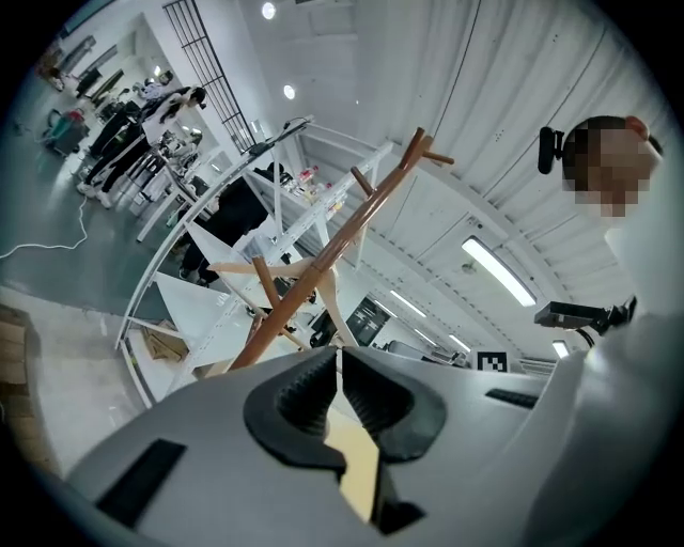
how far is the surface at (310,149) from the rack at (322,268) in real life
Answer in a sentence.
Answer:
The rack at (322,268) and the surface at (310,149) sit about 1042 mm from each other.
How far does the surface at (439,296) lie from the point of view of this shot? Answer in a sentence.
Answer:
The depth of the surface at (439,296) is 3353 mm.
